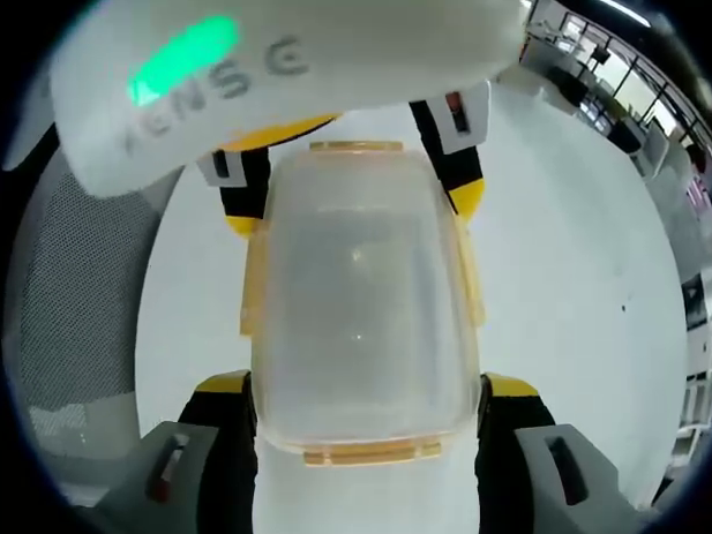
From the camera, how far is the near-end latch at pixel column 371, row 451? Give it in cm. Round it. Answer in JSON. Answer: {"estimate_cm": 9}
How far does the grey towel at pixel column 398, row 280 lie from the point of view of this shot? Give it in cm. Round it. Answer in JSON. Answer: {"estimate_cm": null}
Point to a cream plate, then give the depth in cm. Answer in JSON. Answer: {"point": null, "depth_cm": null}
